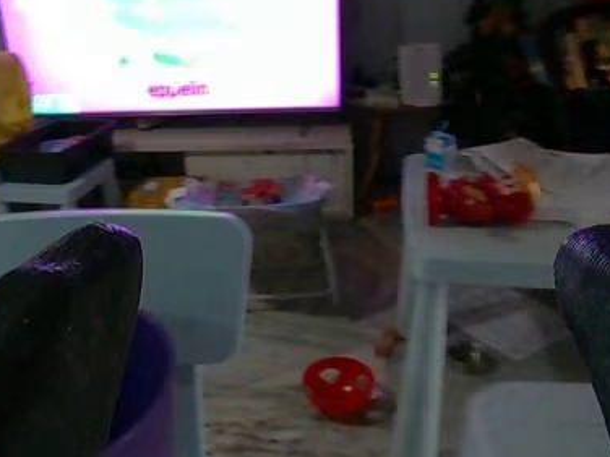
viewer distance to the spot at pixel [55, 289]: 2.9 in
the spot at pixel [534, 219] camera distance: 42.8 in
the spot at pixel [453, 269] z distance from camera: 39.0 in
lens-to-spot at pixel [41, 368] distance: 2.6 in
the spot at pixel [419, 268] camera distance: 39.7 in
